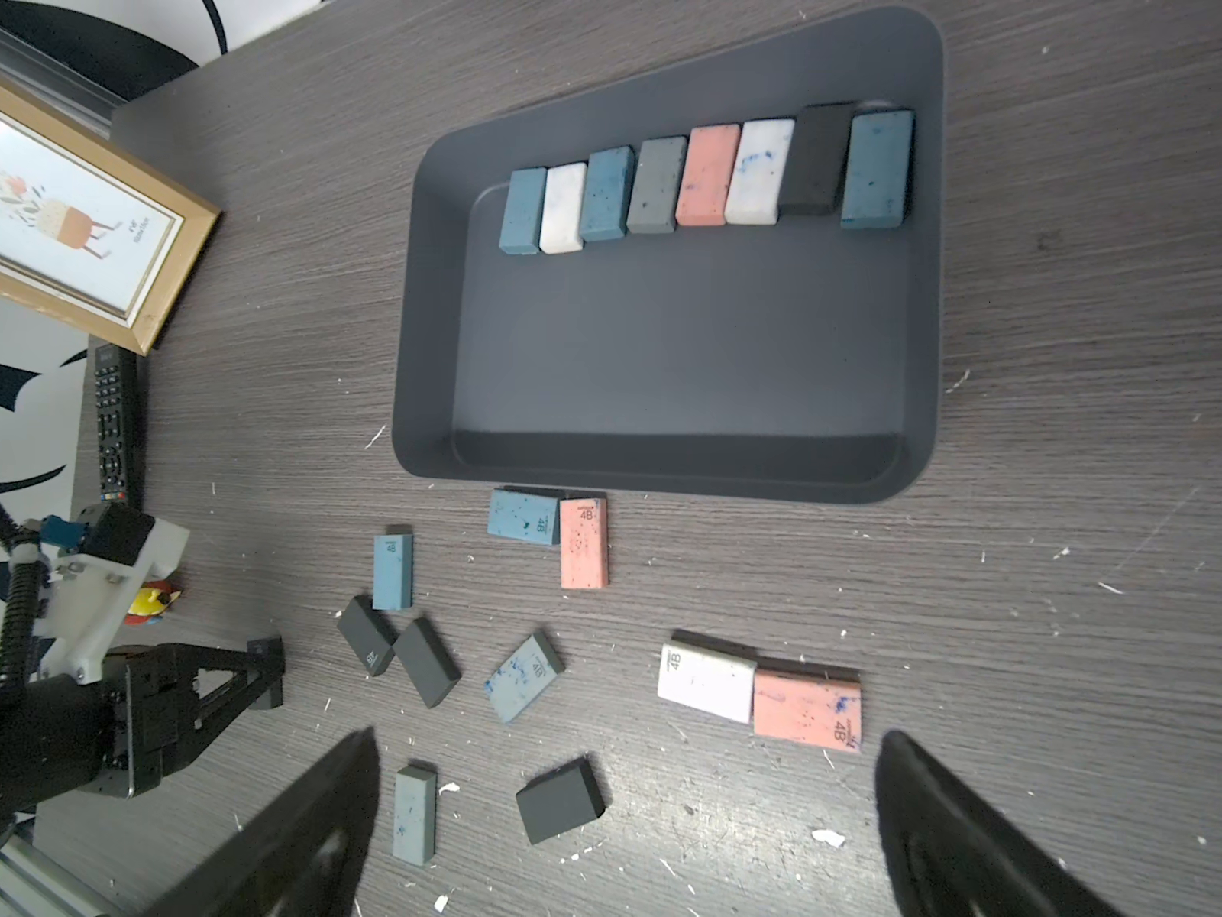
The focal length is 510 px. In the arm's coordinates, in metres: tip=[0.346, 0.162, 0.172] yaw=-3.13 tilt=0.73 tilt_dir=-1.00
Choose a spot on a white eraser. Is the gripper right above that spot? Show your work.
White eraser: at (704, 679)
Going straight down, the gripper lands at: (792, 625)
Gap right in the picture ≈ -0.040 m
Gap up in the picture ≈ -0.025 m
Picture right, in the arm's axes = (cos(yaw), sin(yaw)) = (cos(-3.13), sin(-3.13)) = (-1.000, -0.012)
Picture up, in the arm's axes = (-sin(yaw), cos(yaw)) = (0.012, -1.000)
Move = gap right × picture right + gap up × picture up = -0.040 × (-1.000, -0.012) + (-0.025) × (0.012, -1.000) = (0.040, 0.025) m
New position = tip + move = (0.346, 0.162) + (0.040, 0.025) = (0.386, 0.187) m
Length of the move = √(0.040² + 0.025²) = 0.047 m
Lined up (within 0.02 m)? 0.047 ≥ 0.02, so no
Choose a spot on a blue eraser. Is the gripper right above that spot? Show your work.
Blue eraser: at (877, 170)
Going straight down, the gripper lands at: (792, 625)
Gap right in the picture ≈ 0.046 m
Gap up in the picture ≈ 0.186 m
Picture right, in the arm's axes = (cos(yaw), sin(yaw)) = (cos(-3.13), sin(-3.13)) = (-1.000, -0.012)
Picture up, in the arm's axes = (-sin(yaw), cos(yaw)) = (0.012, -1.000)
Move = gap right × picture right + gap up × picture up = 0.046 × (-1.000, -0.012) + 0.186 × (0.012, -1.000) = (-0.044, -0.187) m
New position = tip + move = (0.346, 0.162) + (-0.044, -0.187) = (0.302, -0.025) m
Length of the move = √((-0.044)² + (-0.187)²) = 0.192 m
Lined up (within 0.02 m)? 0.192 ≥ 0.02, so no
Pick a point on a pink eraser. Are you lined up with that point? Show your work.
Pink eraser: at (715, 141)
Going straight down, the gripper lands at: (792, 625)
Gap right in the picture ≈ -0.026 m
Gap up in the picture ≈ 0.220 m
Picture right, in the arm's axes = (cos(yaw), sin(yaw)) = (cos(-3.13), sin(-3.13)) = (-1.000, -0.012)
Picture up, in the arm's axes = (-sin(yaw), cos(yaw)) = (0.012, -1.000)
Move = gap right × picture right + gap up × picture up = -0.026 × (-1.000, -0.012) + 0.220 × (0.012, -1.000) = (0.029, -0.220) m
New position = tip + move = (0.346, 0.162) + (0.029, -0.220) = (0.375, -0.058) m
Length of the move = √(0.029² + (-0.220)²) = 0.222 m
Lined up (within 0.02 m)? 0.222 ≥ 0.02, so no
